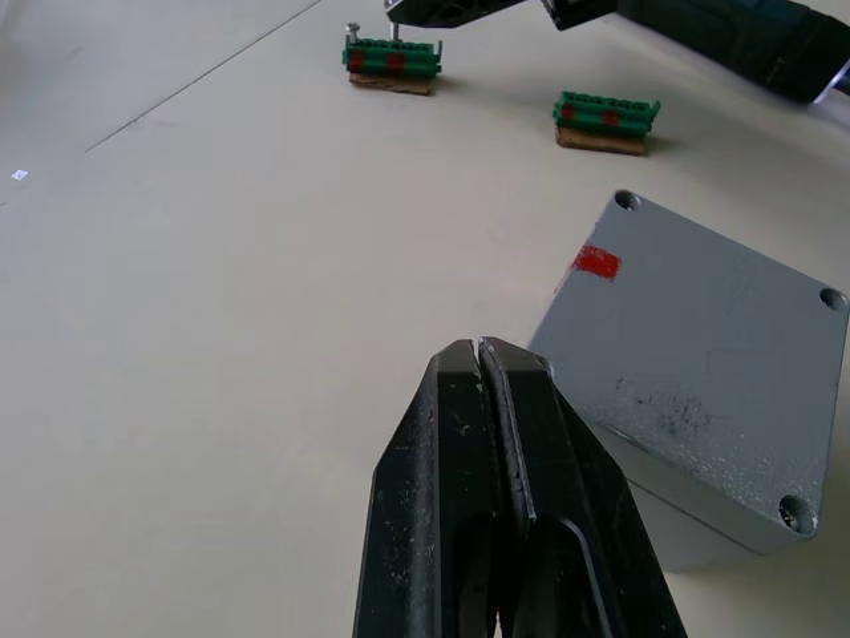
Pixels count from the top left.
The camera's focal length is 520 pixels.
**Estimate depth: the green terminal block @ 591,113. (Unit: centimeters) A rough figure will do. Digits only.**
24

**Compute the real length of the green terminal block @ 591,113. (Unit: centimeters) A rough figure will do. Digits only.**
5

